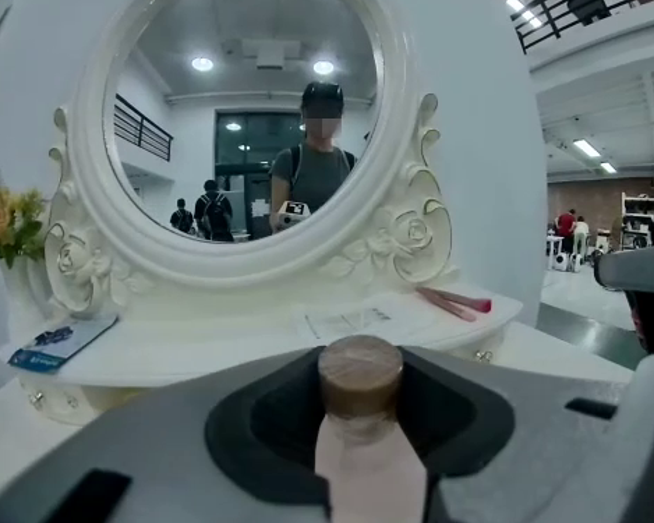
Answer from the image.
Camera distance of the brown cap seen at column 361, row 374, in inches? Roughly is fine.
3 inches

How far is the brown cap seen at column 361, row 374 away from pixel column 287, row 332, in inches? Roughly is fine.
6 inches

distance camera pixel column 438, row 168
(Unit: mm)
319 millimetres

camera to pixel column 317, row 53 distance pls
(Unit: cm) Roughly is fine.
25 centimetres

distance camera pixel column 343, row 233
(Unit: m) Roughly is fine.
0.27 metres

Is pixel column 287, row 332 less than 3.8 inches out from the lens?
no

